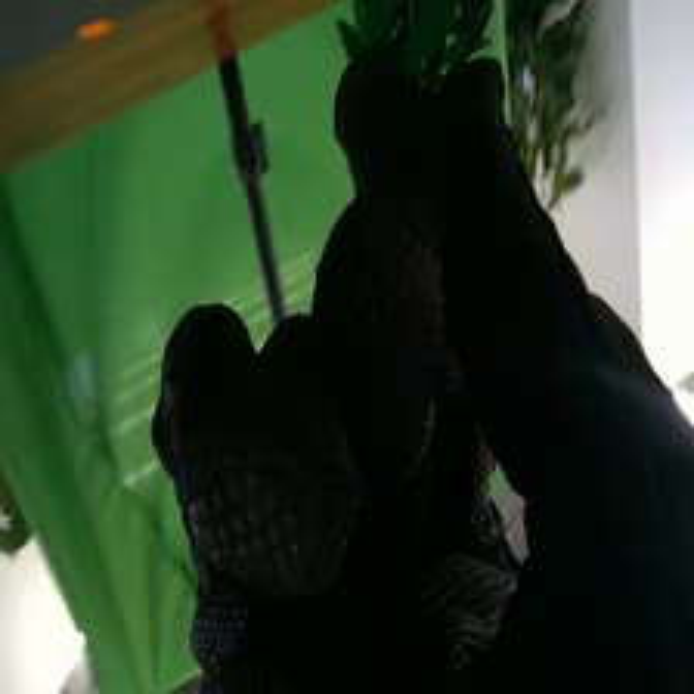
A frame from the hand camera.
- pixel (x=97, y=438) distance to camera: 1191 millimetres.
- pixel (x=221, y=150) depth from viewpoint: 1154 millimetres.
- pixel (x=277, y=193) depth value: 1163 millimetres.
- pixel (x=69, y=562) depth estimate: 1211 millimetres.
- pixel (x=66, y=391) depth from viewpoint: 1145 millimetres.
